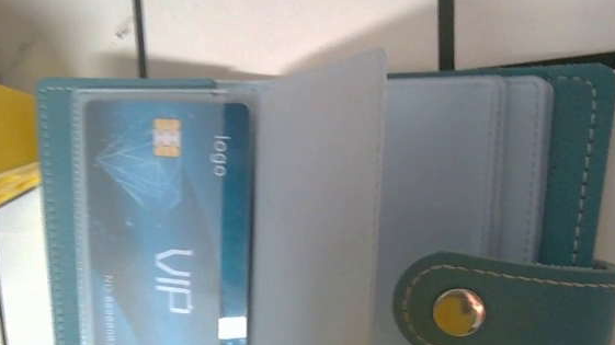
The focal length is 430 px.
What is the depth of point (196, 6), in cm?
13.6
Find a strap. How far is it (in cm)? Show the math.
Location: (469, 309)
Endpoints: (393, 305), (614, 319)
Span in pixels = sqrt((614 - 393)^2 + (319 - 305)^2) = 221 px
Actual span ≈ 4.5 cm
Depth = focal length * actual span / span in pixels = 430 * 4.5 / 221 = 8.8 cm
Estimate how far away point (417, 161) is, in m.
0.107
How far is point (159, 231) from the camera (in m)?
0.130
